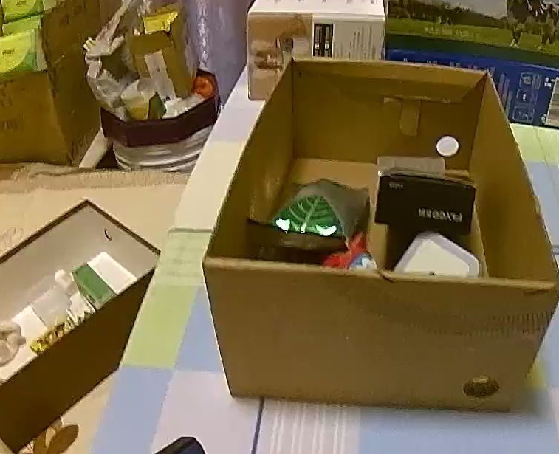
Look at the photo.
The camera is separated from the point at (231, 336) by 35 centimetres.
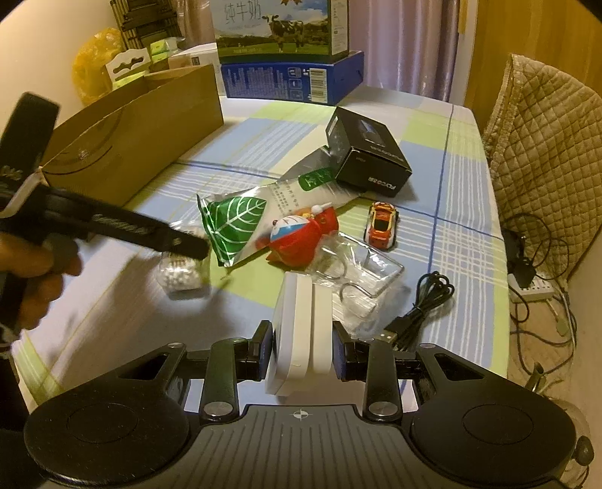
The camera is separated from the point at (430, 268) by 25 centimetres.
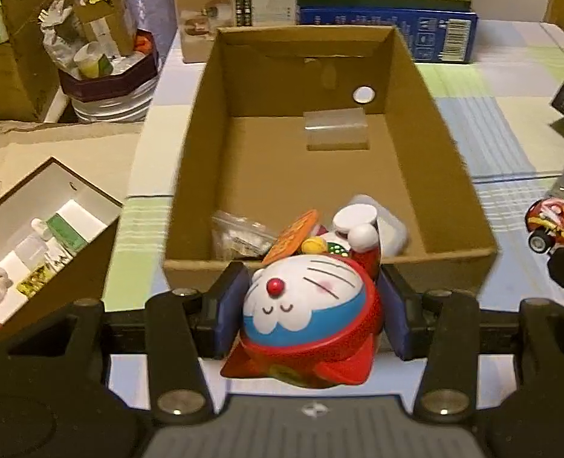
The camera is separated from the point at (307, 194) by 48 centimetres.
